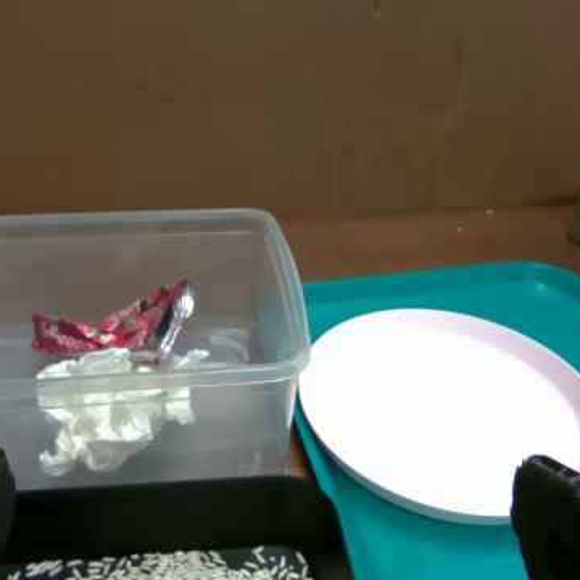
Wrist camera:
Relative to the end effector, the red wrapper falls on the left.
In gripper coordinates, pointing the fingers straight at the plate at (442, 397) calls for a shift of 11.7 cm right and 14.3 cm down.
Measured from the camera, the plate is 34.6 cm away.
